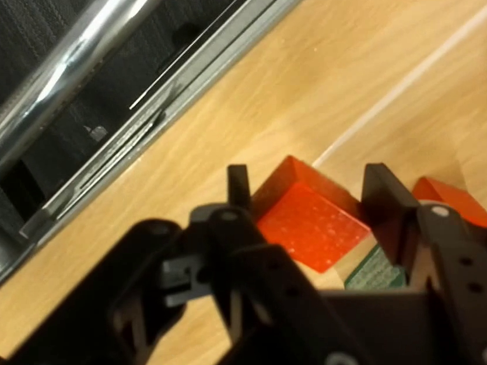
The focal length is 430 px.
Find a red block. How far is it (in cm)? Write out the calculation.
Position in the image: (304, 207)
Edge pixels: (263, 184), (352, 247)
Size in the image = sqrt((352 - 263)**2 + (247 - 184)**2) = 109 px
Real size ~ 4.1 cm
Depth = focal length * real size / size in the image = 430 * 4.1 / 109 = 16.2 cm
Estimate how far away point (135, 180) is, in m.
0.215
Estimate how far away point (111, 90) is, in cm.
113.4
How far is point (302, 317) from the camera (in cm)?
7.6
